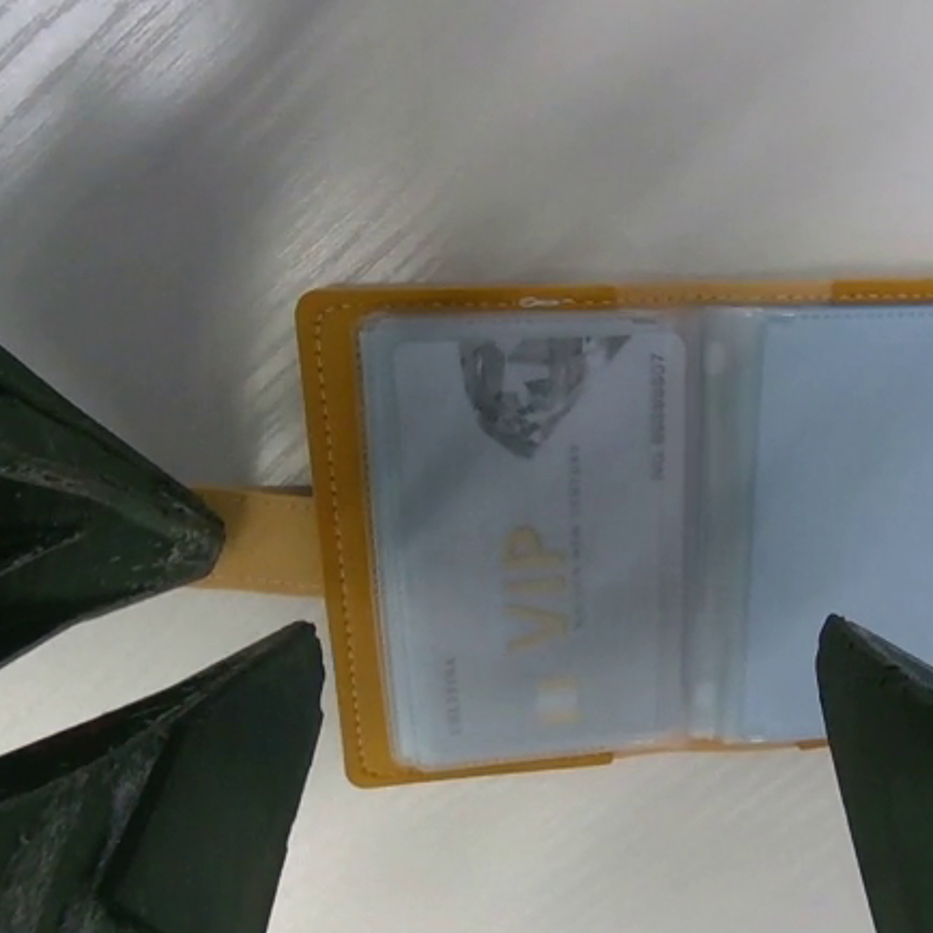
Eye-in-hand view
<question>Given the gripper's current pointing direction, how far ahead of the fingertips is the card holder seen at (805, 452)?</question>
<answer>Approximately 42 millimetres.</answer>
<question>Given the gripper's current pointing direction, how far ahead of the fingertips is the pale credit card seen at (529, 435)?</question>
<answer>Approximately 37 millimetres.</answer>
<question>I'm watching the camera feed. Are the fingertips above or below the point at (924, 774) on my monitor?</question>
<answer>The fingertips appear above the point at (924, 774) in the frame.</answer>
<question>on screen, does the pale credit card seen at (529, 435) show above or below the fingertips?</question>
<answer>In the picture, the pale credit card seen at (529, 435) is above the fingertips.</answer>
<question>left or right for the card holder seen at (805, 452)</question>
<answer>From what I can see, right.</answer>
